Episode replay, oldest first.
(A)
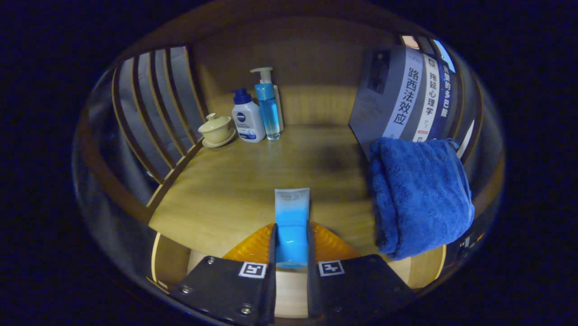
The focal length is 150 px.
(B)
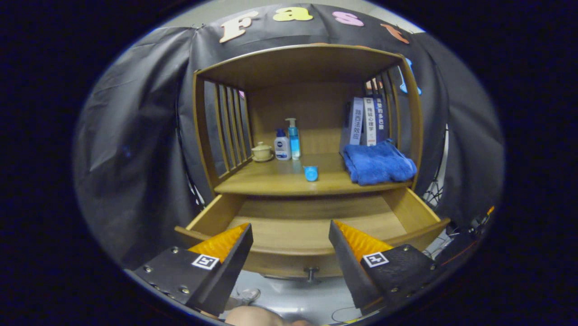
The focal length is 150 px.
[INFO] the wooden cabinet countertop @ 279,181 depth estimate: 15.3 inches
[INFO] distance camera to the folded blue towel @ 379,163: 11.7 inches
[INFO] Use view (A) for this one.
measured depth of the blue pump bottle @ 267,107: 10.5 inches
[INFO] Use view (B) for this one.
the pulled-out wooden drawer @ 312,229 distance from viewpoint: 14.1 inches
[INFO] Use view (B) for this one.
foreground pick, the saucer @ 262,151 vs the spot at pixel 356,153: the spot at pixel 356,153
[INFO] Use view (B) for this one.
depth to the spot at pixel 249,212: 17.6 inches
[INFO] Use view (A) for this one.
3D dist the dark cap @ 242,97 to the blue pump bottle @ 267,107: 2.2 inches
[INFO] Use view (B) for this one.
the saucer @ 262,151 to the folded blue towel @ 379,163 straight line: 17.2 inches
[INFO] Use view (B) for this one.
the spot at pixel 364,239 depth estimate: 3.8 inches
